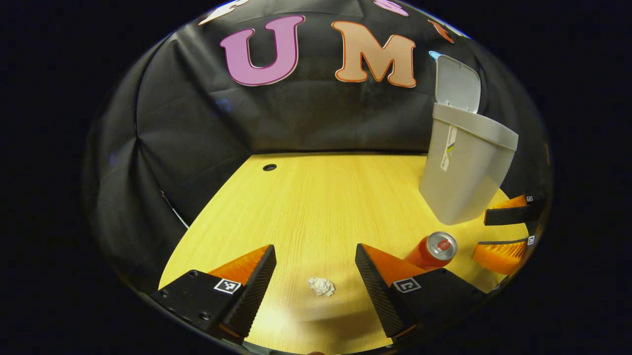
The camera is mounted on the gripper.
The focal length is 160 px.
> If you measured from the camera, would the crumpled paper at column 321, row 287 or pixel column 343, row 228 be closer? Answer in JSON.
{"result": "crumpled paper at column 321, row 287"}
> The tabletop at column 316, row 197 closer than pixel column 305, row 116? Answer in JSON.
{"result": true}
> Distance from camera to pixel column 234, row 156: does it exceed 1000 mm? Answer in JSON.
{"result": false}
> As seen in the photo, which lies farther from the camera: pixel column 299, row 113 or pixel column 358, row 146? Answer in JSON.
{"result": "pixel column 358, row 146"}
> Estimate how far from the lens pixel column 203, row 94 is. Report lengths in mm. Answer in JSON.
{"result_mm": 360}
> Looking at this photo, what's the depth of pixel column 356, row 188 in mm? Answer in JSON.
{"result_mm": 408}
